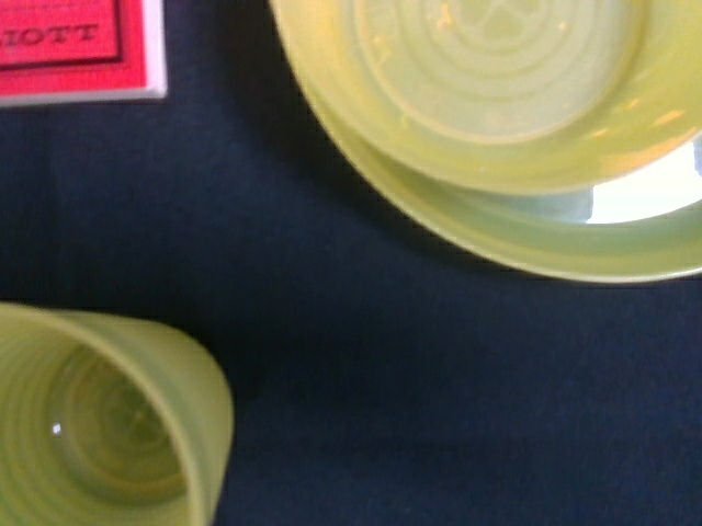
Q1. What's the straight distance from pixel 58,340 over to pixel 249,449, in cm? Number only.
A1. 6.4

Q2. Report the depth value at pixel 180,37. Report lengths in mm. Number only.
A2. 201

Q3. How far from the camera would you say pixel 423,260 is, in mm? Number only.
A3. 201

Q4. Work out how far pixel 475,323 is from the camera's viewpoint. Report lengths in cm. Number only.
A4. 20.1

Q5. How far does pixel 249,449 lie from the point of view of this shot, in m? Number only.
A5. 0.203

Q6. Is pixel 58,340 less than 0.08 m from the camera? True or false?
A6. false

